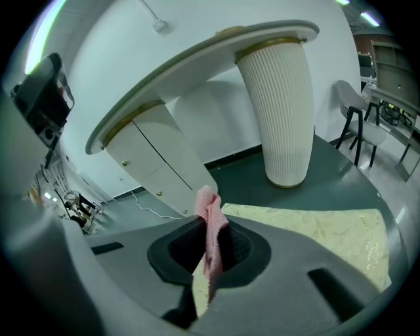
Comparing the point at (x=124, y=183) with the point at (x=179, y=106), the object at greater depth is the point at (x=124, y=183).
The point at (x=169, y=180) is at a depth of 46.4 centimetres.
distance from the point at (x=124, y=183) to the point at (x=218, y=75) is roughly 203.4 centimetres
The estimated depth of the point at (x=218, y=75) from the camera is 55.1 centimetres.
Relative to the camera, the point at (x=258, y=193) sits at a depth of 63.2 centimetres.
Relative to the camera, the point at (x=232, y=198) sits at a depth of 69.4 centimetres.
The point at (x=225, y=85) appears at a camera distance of 59.2 centimetres.
